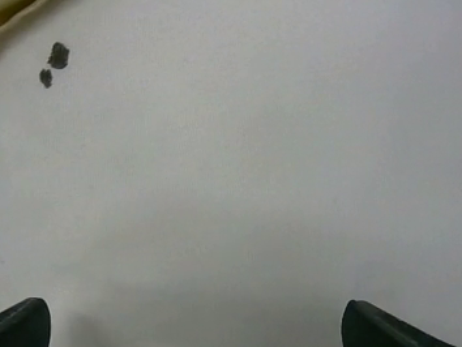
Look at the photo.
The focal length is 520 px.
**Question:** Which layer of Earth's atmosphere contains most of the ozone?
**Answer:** The stratosphere

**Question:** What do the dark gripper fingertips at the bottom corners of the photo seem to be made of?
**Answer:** They seem to be made of black plastic or rubber.

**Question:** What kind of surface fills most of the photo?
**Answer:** A plain, pale grey-white surface

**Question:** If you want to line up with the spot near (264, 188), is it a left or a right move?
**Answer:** right

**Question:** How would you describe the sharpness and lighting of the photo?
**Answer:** Slightly soft, with dim, uneven light

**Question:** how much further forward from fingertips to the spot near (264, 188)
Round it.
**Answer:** 0.03 meters

